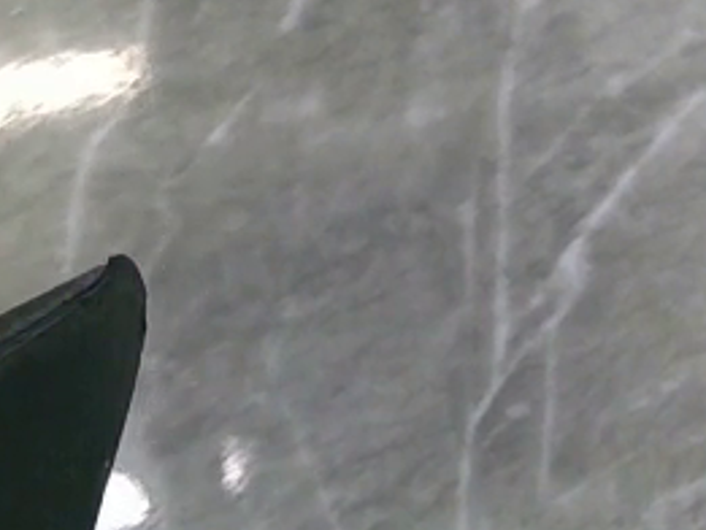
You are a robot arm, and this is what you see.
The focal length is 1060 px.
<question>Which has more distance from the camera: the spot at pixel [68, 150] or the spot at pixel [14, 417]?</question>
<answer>the spot at pixel [68, 150]</answer>
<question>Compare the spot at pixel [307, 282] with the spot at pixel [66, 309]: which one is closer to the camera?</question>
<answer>the spot at pixel [66, 309]</answer>
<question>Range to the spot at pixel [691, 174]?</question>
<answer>~15.1in</answer>
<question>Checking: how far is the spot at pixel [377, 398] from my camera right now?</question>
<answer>~14.5in</answer>
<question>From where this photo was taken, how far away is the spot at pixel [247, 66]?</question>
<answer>~13.7in</answer>
